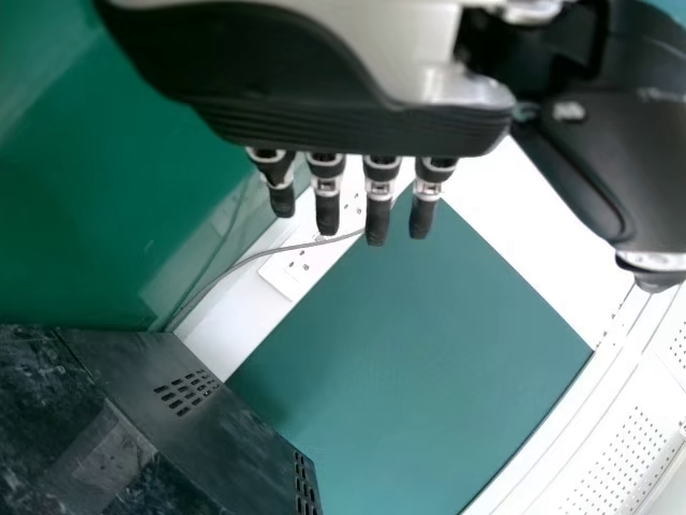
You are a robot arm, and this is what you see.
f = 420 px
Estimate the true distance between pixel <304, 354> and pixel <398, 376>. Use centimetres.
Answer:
15.6
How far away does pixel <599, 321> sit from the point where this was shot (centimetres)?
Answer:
71.5
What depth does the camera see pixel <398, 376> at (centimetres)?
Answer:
66.5
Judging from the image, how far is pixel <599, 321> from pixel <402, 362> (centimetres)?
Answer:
39.7
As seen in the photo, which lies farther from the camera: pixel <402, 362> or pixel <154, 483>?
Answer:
pixel <402, 362>
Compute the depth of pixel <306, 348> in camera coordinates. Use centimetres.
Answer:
64.9
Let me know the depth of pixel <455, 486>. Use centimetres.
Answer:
66.3
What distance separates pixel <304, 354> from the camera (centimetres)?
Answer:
64.8
